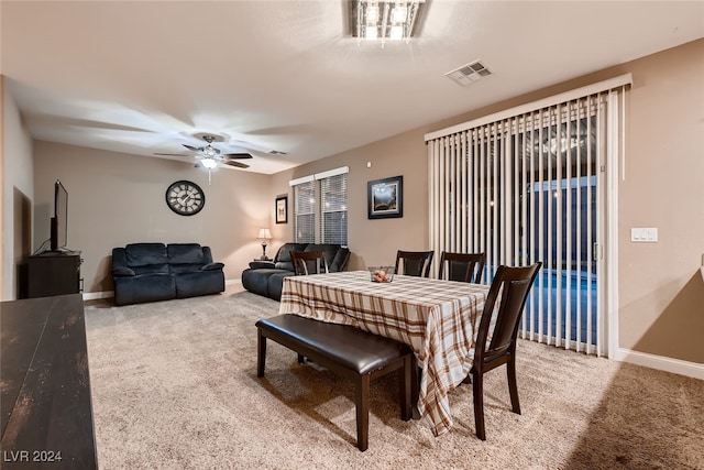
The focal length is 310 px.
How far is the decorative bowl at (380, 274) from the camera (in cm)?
249.4
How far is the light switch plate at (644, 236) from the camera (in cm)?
262.3
